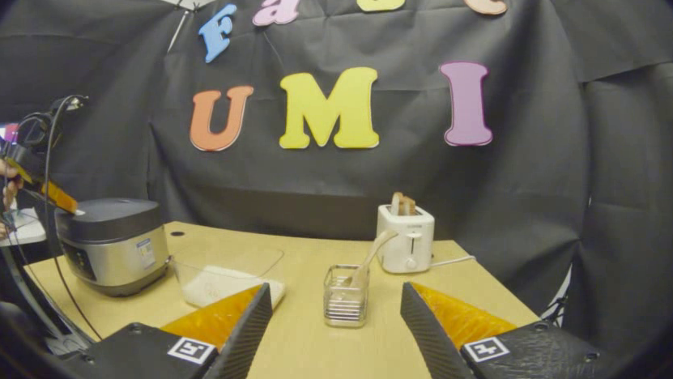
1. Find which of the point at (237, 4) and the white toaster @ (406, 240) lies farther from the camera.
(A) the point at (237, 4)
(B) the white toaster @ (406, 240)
A
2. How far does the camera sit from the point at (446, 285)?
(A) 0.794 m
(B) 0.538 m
B
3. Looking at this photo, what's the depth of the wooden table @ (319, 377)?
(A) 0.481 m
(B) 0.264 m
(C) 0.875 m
B
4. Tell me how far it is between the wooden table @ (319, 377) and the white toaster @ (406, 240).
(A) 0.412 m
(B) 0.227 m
A
